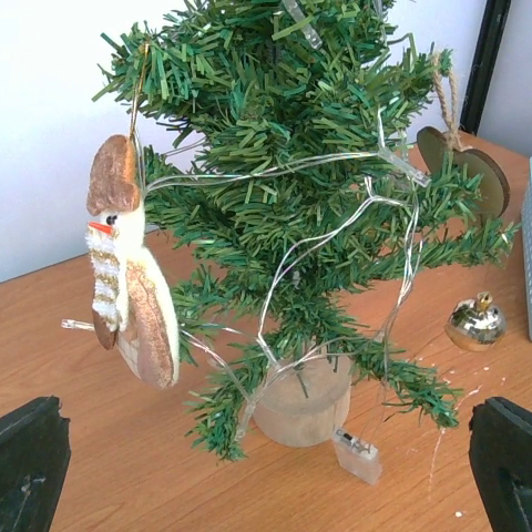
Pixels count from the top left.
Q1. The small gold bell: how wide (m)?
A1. 0.038 meters

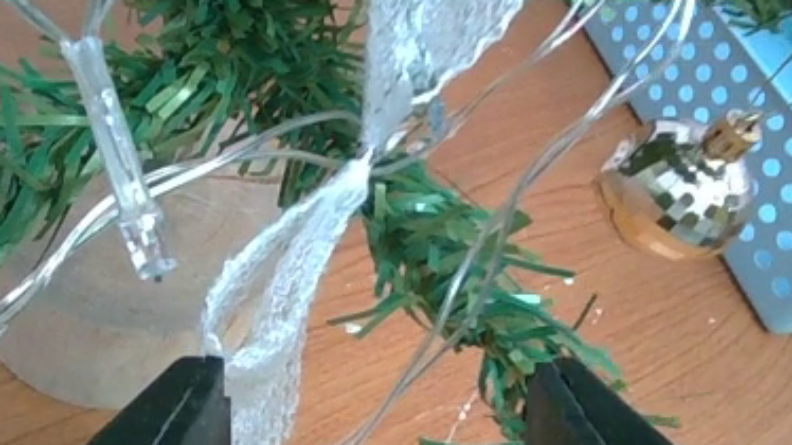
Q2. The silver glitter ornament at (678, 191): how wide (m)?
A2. 0.038 meters

